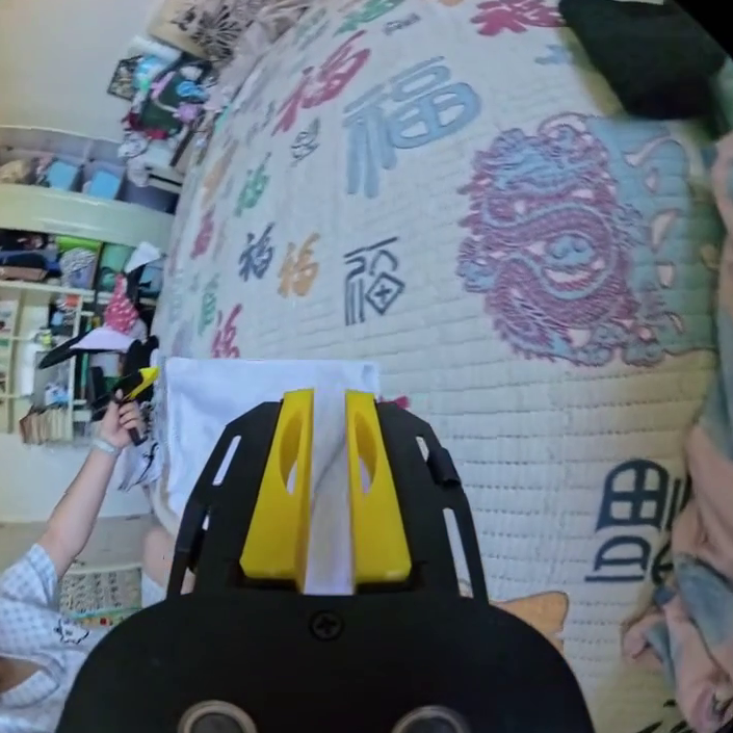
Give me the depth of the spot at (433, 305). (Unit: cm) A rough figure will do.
It's roughly 18 centimeters from the lens.
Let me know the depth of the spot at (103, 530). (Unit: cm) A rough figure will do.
It's 157 centimeters away.
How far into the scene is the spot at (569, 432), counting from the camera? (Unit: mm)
That's 121 millimeters.
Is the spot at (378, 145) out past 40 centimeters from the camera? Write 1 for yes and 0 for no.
0
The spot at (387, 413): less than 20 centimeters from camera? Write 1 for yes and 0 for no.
1
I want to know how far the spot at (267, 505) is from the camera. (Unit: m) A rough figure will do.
It's roughly 0.07 meters from the lens.
